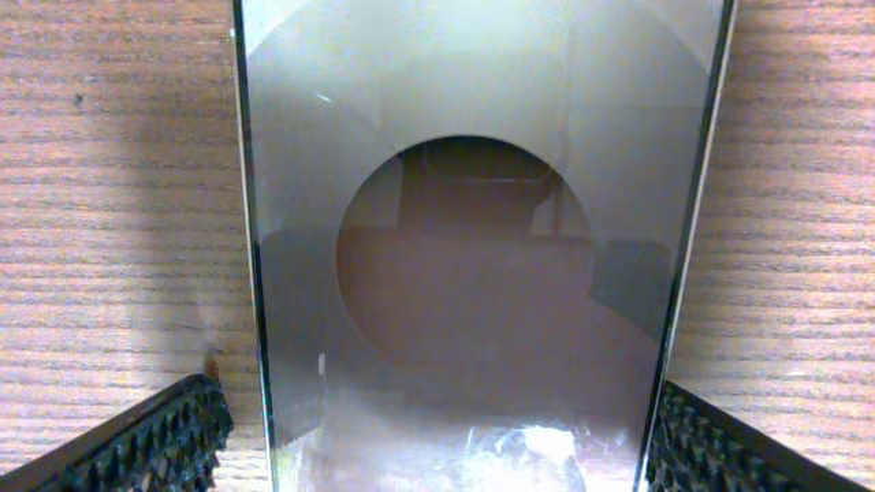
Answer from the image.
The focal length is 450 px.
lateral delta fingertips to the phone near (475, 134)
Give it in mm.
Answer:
7 millimeters to the right
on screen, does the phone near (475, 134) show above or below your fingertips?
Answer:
above
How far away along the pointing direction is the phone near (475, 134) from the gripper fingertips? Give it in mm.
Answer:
~7 millimeters
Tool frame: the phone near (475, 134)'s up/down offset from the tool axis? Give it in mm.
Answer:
56 millimeters up
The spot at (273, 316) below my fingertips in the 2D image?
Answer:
no
